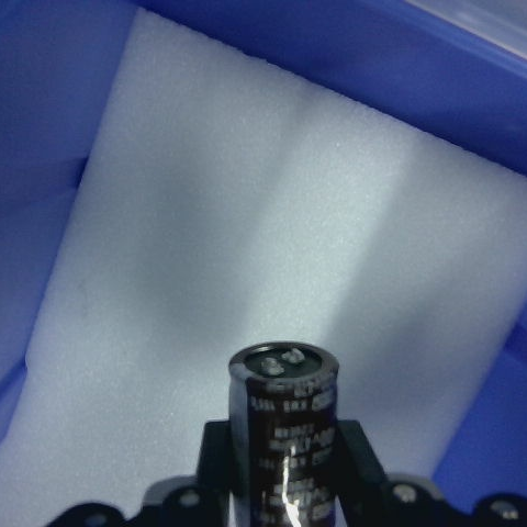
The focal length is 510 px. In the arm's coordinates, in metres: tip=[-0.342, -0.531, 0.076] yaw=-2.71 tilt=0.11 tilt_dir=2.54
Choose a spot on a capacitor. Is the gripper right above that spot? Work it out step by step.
Capacitor: pixel (283, 381)
Going straight down, the gripper lands at: (282, 450)
Error right in the image ≈ -0.003 m
Error up in the image ≈ 0.036 m
Image right, in the arm's axes = (cos(yaw), sin(yaw)) = (cos(-2.71), sin(-2.71)) = (-0.908, -0.418)
Image up, in the arm's axes = (-sin(yaw), cos(yaw)) = (0.418, -0.908)
Move = error right × image right + error up × image up = -0.003 × (-0.908, -0.418) + 0.036 × (0.418, -0.908) = (0.018, -0.031) m
Goal = tip + move = (-0.342, -0.531) + (0.018, -0.031) = (-0.324, -0.562) m
Distance to move = √(0.018² + (-0.031)²) = 0.036 m
Lined up (within 0.02 m)? 0.036 ≥ 0.02, so no
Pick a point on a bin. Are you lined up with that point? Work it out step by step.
Bin: pixel (1, 82)
Going straight down, the gripper lands at: (282, 450)
Error right in the image ≈ -0.067 m
Error up in the image ≈ 0.108 m
Image right, in the arm's axes = (cos(yaw), sin(yaw)) = (cos(-2.71), sin(-2.71)) = (-0.908, -0.418)
Image up, in the arm's axes = (-sin(yaw), cos(yaw)) = (0.418, -0.908)
Move = error right × image right + error up × image up = -0.067 × (-0.908, -0.418) + 0.108 × (0.418, -0.908) = (0.106, -0.070) m
Goal = tip + move = (-0.342, -0.531) + (0.106, -0.070) = (-0.236, -0.601) m
Distance to move = √(0.106² + (-0.070)²) = 0.127 m
Lined up (within 0.02 m)? 0.127 ≥ 0.02, so no
